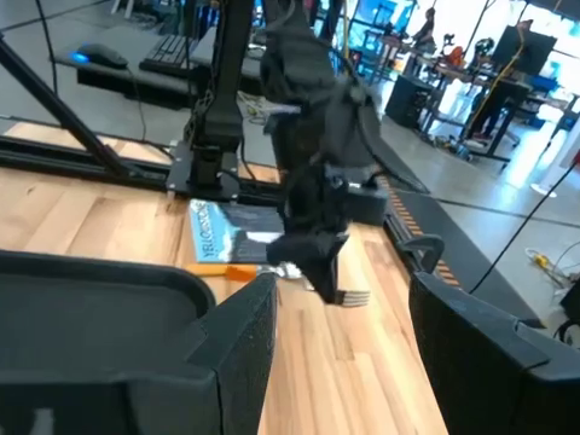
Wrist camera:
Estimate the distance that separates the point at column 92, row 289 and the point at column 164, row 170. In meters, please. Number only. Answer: 0.319
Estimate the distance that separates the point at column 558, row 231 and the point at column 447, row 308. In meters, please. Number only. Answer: 4.177
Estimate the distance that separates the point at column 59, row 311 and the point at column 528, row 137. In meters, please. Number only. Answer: 5.820
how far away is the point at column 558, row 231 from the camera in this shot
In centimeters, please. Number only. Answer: 346.1
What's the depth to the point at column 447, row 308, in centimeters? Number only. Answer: 8.4
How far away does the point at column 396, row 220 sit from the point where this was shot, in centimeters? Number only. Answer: 82.8
